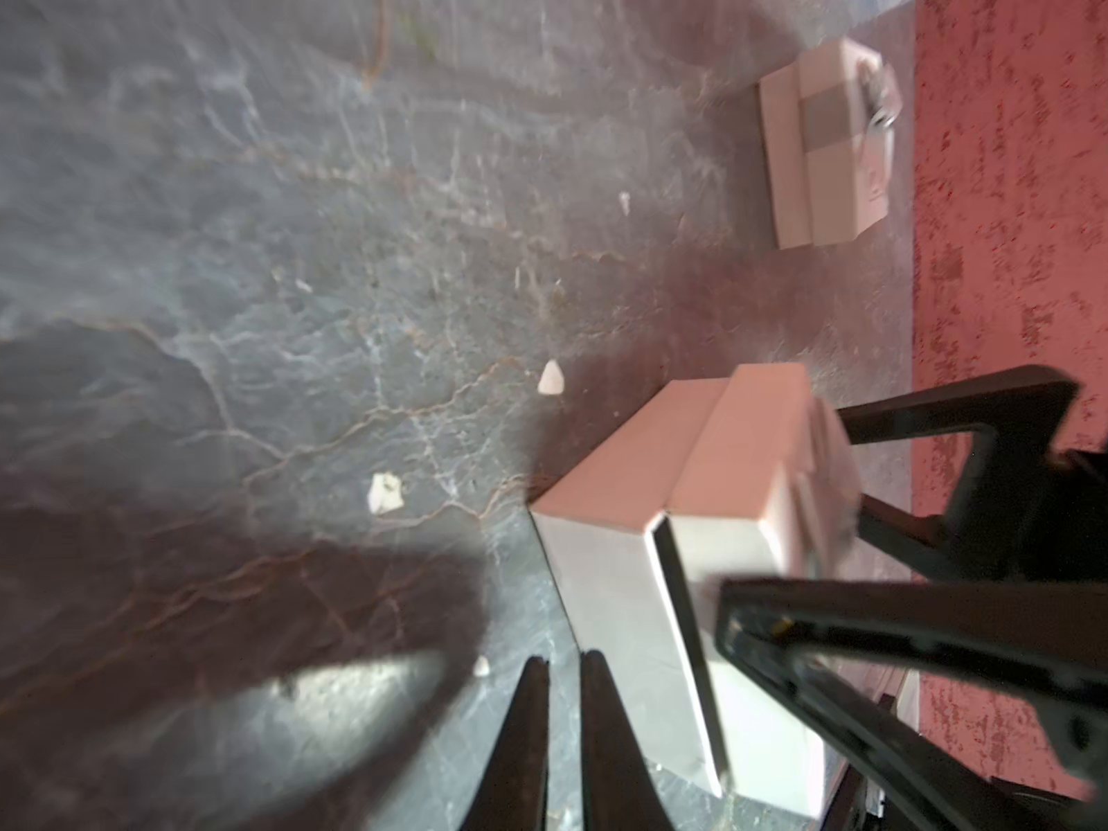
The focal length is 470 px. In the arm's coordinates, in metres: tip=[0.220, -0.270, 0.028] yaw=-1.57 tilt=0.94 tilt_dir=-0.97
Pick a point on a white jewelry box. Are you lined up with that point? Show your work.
White jewelry box: at (627, 547)
Going straight down, the gripper lands at: (507, 647)
Offset right in the image ≈ 0.007 m
Offset up in the image ≈ 0.025 m
Image right, in the arm's axes = (cos(yaw), sin(yaw)) = (cos(-1.57), sin(-1.57)) = (0.001, -1.000)
Image up, in the arm's axes = (-sin(yaw), cos(yaw)) = (1.000, 0.001)
Move = offset right * image right + offset up * image up = 0.007 * (0.001, -1.000) + 0.025 * (1.000, 0.001) = (0.025, -0.007) m
Goal = tip + move = (0.220, -0.270) + (0.025, -0.007) = (0.245, -0.277) m
Distance to move = sqrt(0.025^2 + (-0.007)^2) = 0.026 m
Lined up (within 0.02 m)? 0.026 >= 0.02, so no
